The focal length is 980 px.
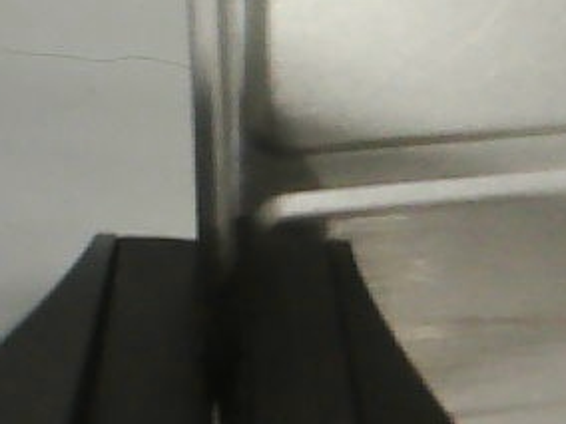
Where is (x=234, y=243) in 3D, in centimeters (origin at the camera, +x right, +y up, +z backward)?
(-0.6, -0.4, -11.5)

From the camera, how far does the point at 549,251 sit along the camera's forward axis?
0.164 metres

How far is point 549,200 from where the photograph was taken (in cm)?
15.7

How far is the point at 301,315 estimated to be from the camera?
3.89 inches

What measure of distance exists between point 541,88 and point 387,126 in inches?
0.91

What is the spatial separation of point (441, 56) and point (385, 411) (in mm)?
63

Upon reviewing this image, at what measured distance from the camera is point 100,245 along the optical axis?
4.49 inches

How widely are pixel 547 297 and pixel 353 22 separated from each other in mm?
65

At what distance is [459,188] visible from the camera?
12.1cm

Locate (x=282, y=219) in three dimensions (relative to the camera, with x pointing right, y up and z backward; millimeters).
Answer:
(0, -1, -114)

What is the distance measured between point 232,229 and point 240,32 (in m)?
0.026

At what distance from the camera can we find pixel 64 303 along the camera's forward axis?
0.324ft

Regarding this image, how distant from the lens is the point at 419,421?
0.275 feet

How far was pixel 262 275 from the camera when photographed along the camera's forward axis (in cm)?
10.6

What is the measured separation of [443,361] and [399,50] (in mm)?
63

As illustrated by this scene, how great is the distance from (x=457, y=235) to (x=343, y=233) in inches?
0.86

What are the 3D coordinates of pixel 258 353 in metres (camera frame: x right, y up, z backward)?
(-0.002, -0.013, -0.092)

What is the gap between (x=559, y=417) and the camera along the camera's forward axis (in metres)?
0.184
